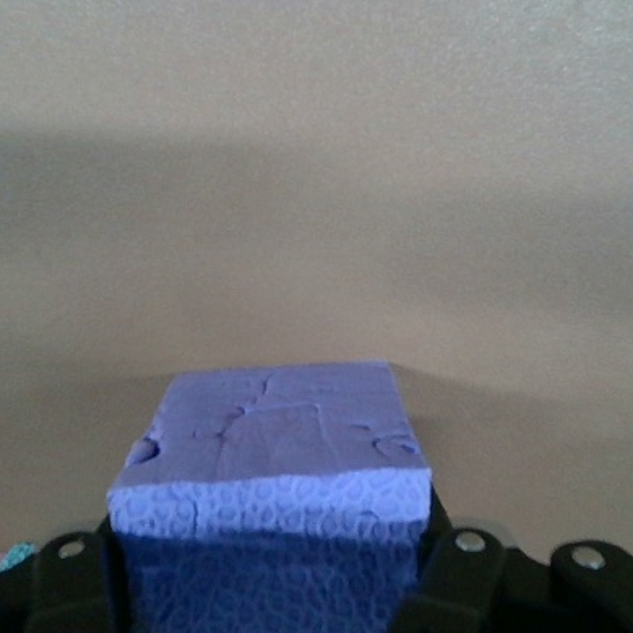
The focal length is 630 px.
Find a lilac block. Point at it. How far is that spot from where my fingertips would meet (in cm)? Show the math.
Where the fingertips would meet: pixel (285, 478), depth: about 16.4 cm
Lilac block: pixel (270, 499), depth: about 11.3 cm
Forward = object depth - fingertip depth = 11.3 - 16.4 = -5.1 cm
Right of the fingertips: about 0.1 cm
Down from the fingertips: about -1.5 cm
Straight-line distance = sqrt(forward^2 + right^2 + down^2) = sqrt((-5.1)^2 + 0.1^2 + (-1.5)^2) = 5.3 cm
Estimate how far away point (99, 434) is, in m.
0.174
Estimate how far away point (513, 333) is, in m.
0.166
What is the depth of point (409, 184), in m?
0.156
